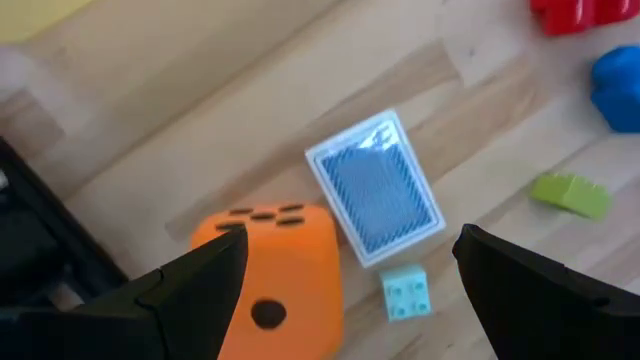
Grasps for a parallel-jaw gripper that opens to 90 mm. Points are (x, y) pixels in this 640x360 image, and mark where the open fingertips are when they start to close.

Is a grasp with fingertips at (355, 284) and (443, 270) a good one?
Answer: Yes

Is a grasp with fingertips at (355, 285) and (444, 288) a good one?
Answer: Yes

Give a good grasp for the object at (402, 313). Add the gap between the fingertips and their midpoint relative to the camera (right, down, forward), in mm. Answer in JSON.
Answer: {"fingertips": [[366, 295], [434, 279]], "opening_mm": 54, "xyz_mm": [60, 80, 247]}

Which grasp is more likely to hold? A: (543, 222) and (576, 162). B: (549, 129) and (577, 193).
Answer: A

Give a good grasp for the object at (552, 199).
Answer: [[546, 220], [574, 164]]

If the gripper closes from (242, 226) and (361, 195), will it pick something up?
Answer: No

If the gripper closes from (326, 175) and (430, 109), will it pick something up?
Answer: No

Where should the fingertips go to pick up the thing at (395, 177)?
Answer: [[319, 215], [427, 160]]

